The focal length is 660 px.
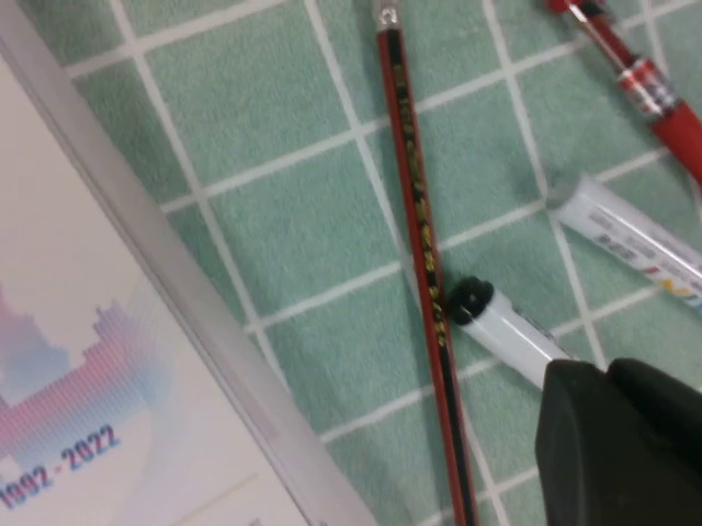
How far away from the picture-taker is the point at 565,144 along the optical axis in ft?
0.637

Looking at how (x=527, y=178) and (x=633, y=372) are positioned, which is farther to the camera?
(x=527, y=178)

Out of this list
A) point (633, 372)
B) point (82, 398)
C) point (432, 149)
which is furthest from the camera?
point (432, 149)

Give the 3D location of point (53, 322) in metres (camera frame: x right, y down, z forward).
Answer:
(-0.069, 0.012, 0.159)

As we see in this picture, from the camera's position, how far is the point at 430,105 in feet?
0.611

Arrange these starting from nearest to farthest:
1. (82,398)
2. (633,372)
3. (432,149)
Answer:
(633,372) → (82,398) → (432,149)

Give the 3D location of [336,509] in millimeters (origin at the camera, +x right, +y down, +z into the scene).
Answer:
(-2, 64, 181)

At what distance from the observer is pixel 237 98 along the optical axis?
6.99 inches

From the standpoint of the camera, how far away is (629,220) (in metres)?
0.185

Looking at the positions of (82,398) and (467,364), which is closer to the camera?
(82,398)

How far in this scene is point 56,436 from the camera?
6.39 inches

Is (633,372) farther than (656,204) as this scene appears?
No

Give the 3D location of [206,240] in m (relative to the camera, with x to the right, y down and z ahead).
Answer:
(-0.037, -0.008, 0.180)

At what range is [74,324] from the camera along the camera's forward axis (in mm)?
160

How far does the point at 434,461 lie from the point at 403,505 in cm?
1.6

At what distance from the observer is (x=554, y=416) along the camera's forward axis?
0.108 meters

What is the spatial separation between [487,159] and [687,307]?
0.080 m

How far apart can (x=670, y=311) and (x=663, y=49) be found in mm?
78

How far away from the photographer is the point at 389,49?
0.576ft

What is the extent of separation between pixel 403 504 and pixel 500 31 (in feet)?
0.462

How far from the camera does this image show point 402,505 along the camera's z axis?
20.1cm

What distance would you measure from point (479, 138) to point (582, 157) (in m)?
0.032

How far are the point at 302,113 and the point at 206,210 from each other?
0.122ft
